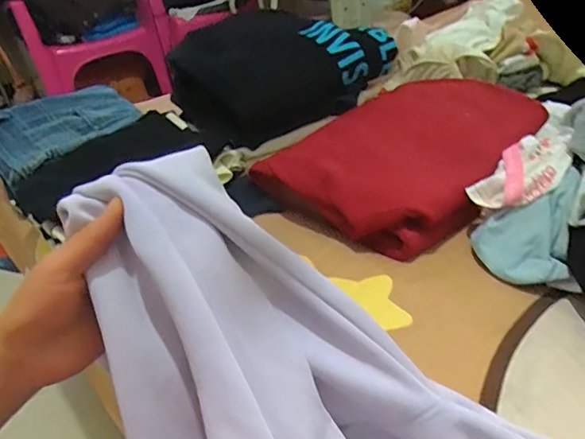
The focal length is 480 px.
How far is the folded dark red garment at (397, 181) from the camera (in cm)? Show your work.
Edges: (250, 174), (545, 111)
Actual size ≈ 41.0 cm
Size in pixels = √((545 − 250)² + (174 − 111)²) = 302 px
Depth = focal length × actual size / size in pixels = 480 × 41.0 / 302 = 65.2 cm
